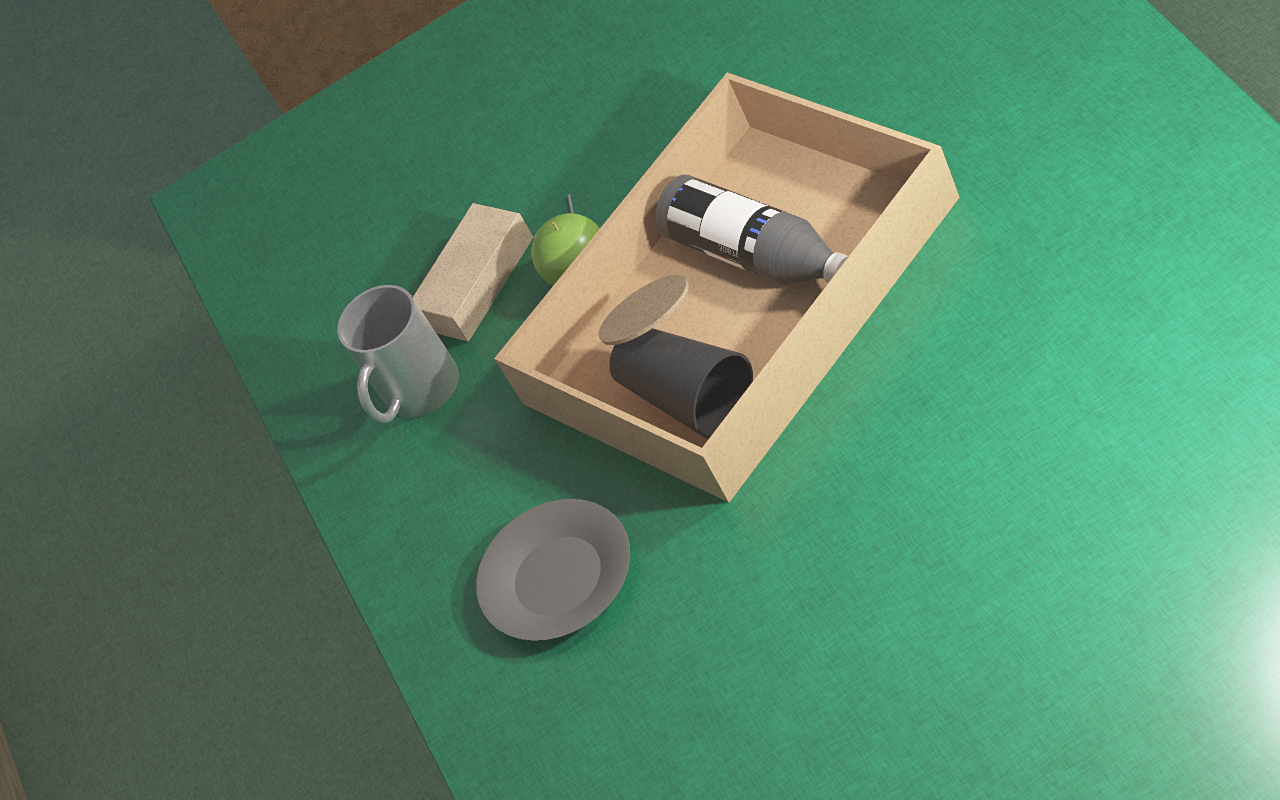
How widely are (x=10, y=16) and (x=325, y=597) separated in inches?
63.88

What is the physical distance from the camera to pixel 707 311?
2.35m

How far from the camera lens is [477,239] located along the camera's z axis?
2452mm

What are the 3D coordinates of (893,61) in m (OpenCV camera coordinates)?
(0.254, -0.339, 2.459)

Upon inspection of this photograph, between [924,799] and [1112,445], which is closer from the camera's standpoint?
[924,799]

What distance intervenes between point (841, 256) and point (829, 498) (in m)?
0.24

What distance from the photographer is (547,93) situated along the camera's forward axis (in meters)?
2.60

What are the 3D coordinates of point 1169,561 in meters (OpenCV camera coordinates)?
(0.437, 0.133, 2.022)

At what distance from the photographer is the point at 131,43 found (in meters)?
4.38

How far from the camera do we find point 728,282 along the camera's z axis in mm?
2357

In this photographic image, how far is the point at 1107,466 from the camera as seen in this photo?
2096 millimetres

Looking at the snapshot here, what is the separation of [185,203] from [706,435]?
77.1cm

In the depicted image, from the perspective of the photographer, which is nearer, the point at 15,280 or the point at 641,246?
the point at 641,246

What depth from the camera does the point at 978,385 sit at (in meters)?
2.19

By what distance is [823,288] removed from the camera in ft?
7.59

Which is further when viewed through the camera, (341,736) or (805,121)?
(341,736)

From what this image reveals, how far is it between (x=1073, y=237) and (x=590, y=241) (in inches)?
17.95

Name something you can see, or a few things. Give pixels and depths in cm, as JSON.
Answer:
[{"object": "plate", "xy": [553, 569], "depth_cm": 222.6}, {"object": "bottle", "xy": [744, 232], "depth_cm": 230.4}]
